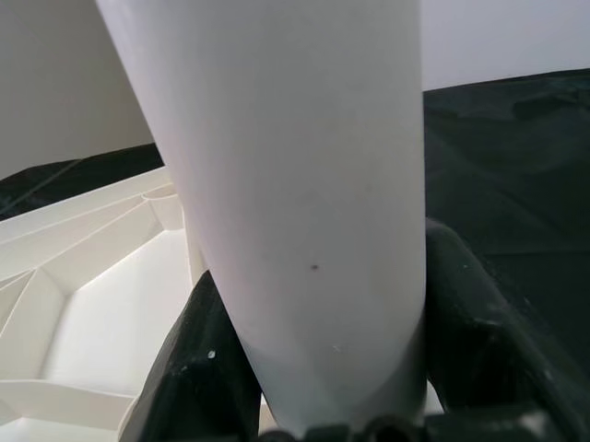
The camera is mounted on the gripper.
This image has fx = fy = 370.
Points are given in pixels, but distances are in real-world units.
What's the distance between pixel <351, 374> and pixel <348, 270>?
1.9 cm
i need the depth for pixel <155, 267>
24.5 cm
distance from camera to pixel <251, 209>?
5.3 cm
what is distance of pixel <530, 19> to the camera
38.1 cm
